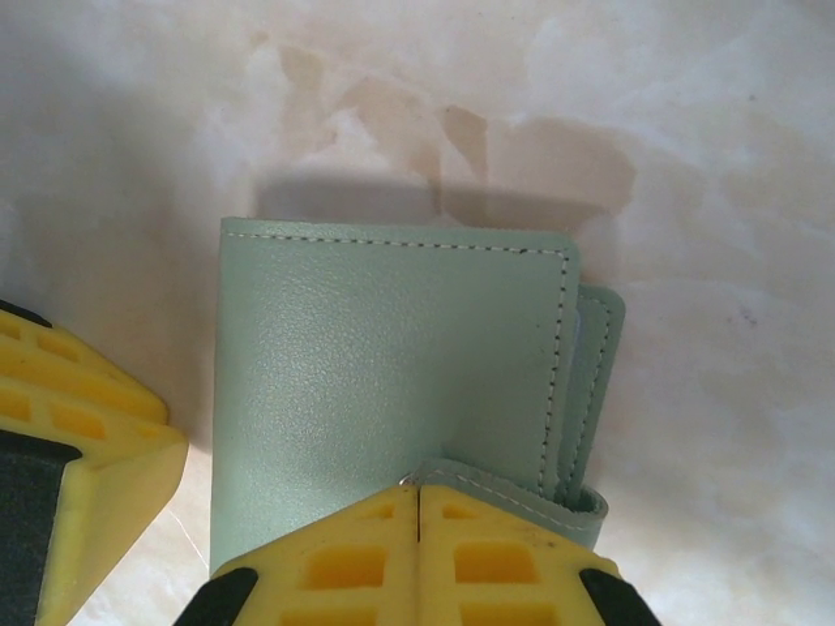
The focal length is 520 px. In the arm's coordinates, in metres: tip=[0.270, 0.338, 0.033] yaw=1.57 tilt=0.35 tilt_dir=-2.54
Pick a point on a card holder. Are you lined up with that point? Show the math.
Card holder: at (392, 373)
Spot straight below the gripper: (441, 456)
Offset right in the image ~ -0.006 m
Offset up in the image ~ 0.025 m
Image right, in the arm's axes = (cos(yaw), sin(yaw)) = (cos(1.57), sin(1.57)) = (0.001, 1.000)
Image up, in the arm's axes = (-sin(yaw), cos(yaw)) = (-1.000, 0.001)
Move = offset right * image right + offset up * image up = -0.006 * (0.001, 1.000) + 0.025 * (-1.000, 0.001) = (-0.025, -0.006) m
Target = tip + move = (0.270, 0.338) + (-0.025, -0.006) = (0.245, 0.332) m
Distance to move = sqrt((-0.025)**2 + (-0.006)**2) = 0.026 m
Lined up (within 0.02 m)? 0.026 >= 0.02, so no
